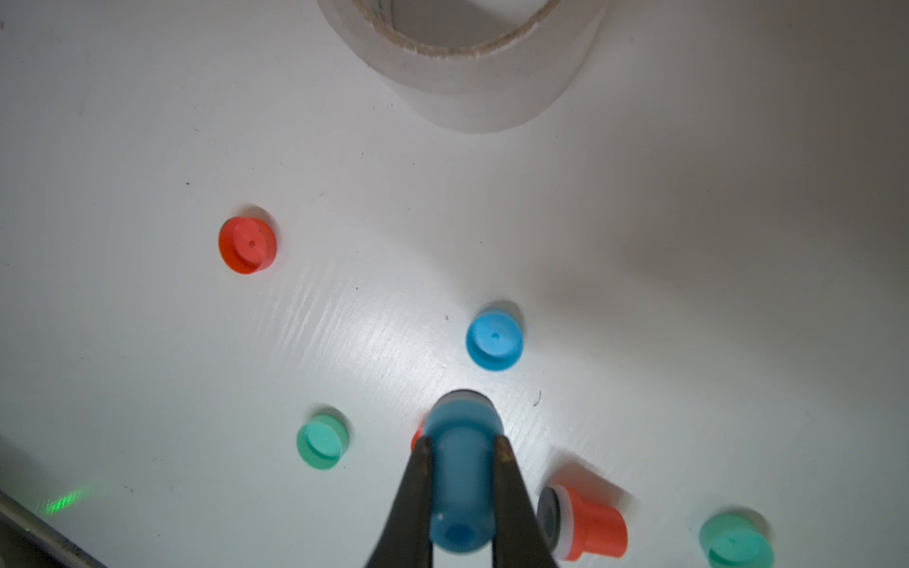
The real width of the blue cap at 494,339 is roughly 2.6 centimeters.
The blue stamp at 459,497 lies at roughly 7.0 centimeters from the camera.
